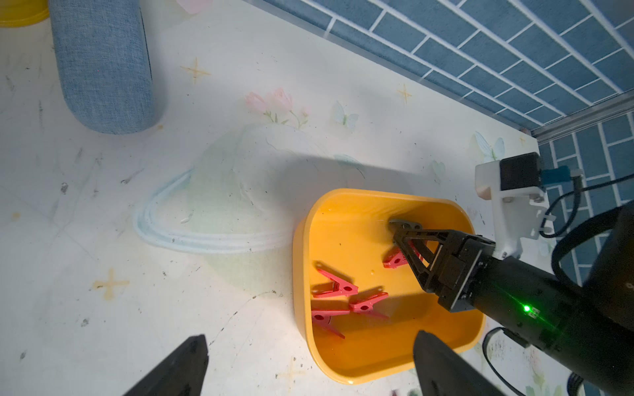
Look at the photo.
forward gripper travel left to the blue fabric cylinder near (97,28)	6.5 in
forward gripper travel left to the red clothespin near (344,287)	5.3 in
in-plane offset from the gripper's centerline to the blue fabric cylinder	Left by 6.9 in, then up by 5.2 in
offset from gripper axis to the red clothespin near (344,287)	Right by 1.6 in, then down by 4.3 in
